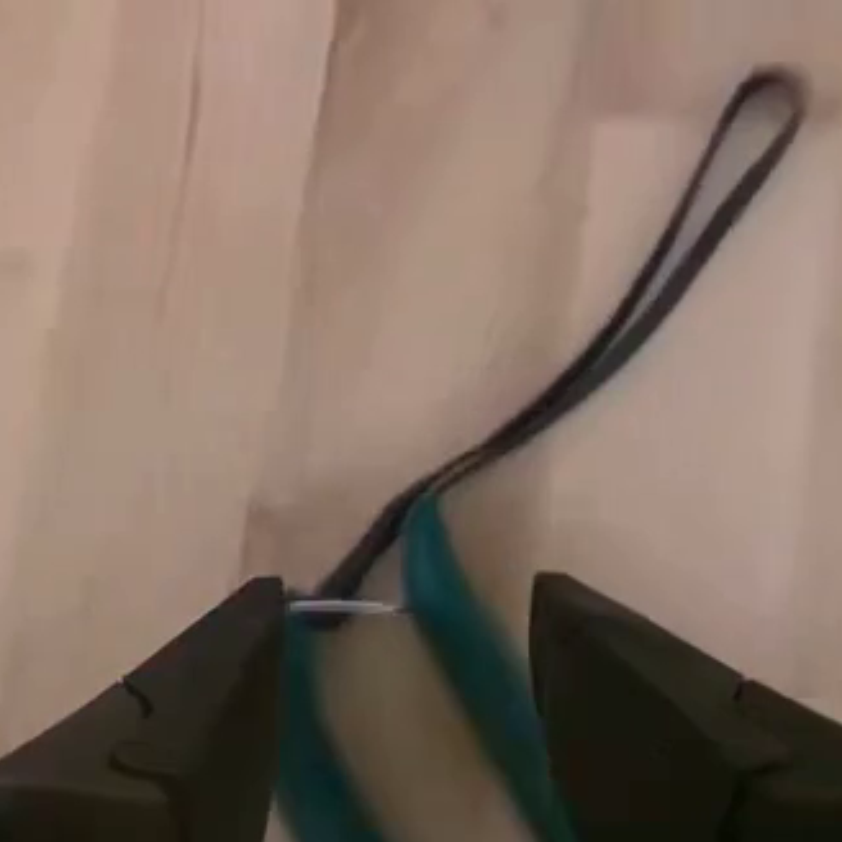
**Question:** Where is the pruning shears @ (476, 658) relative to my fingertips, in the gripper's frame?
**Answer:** Right by 0.5 inches; down by 0.8 inches; forward by 0.7 inches.

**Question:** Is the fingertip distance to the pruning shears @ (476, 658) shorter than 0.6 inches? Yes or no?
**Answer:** No.

